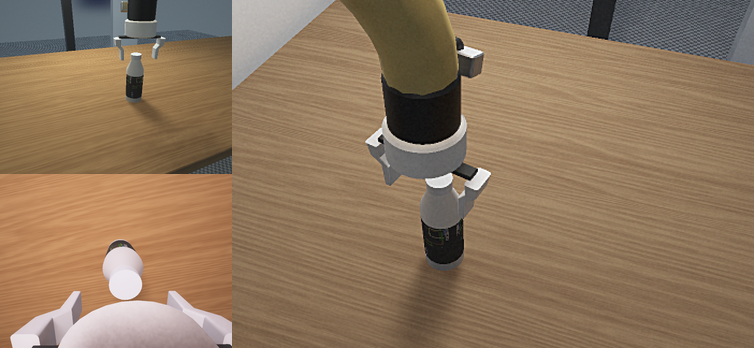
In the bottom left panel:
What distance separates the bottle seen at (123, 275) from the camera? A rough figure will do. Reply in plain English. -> 11 centimetres or so.
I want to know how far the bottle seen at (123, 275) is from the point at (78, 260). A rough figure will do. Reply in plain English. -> I get 17 centimetres.
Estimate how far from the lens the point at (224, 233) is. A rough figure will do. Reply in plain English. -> About 24 centimetres from the camera.
